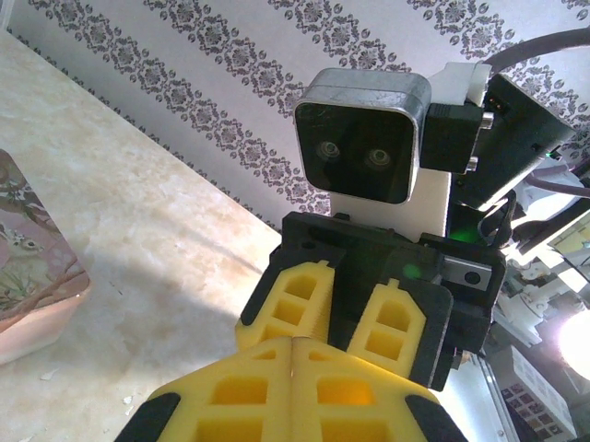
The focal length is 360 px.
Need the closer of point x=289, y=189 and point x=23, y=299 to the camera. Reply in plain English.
Of point x=289, y=189 and point x=23, y=299, the one in front from the camera's view is point x=23, y=299.
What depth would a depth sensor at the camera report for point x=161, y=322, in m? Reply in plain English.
Point x=161, y=322 appears at a camera distance of 0.422 meters.
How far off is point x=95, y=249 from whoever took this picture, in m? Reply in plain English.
The distance from the camera to point x=95, y=249 is 0.433 meters.
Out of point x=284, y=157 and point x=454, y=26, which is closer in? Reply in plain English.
Between point x=284, y=157 and point x=454, y=26, the one closer to the camera is point x=454, y=26.
